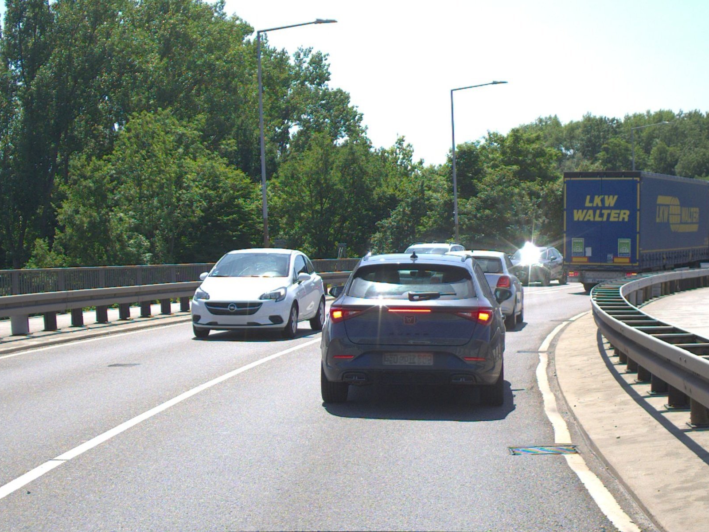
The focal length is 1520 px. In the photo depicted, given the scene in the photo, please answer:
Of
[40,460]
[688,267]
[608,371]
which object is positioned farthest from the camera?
[688,267]

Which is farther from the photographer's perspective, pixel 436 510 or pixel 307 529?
pixel 436 510

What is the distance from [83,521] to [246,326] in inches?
651

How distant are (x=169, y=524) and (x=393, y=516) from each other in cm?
125

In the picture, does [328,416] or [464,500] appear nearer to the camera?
[464,500]

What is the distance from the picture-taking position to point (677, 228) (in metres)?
53.1

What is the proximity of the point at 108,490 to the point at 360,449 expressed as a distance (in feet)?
8.36

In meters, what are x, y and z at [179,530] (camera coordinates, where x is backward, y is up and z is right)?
(-8.14, -1.41, -0.94)

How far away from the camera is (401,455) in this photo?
1107 cm

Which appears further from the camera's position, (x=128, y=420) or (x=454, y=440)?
(x=128, y=420)

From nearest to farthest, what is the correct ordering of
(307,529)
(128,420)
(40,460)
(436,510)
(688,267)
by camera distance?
(307,529), (436,510), (40,460), (128,420), (688,267)

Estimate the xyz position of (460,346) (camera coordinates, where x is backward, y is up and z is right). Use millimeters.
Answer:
(-13186, -688, 917)

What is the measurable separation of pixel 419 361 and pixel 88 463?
3.60m

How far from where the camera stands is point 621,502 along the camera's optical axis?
8812mm

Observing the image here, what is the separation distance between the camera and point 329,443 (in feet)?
38.4

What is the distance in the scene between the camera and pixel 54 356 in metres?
20.6

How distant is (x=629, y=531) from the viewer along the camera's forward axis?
7.97 meters

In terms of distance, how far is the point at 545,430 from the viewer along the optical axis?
1251 centimetres

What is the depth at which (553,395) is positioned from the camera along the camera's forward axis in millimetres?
15322

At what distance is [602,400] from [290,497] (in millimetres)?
5891

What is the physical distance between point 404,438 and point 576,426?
160cm

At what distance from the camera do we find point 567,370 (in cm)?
1813

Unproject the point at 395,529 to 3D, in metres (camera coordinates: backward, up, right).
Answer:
(-8.15, -1.40, 0.22)
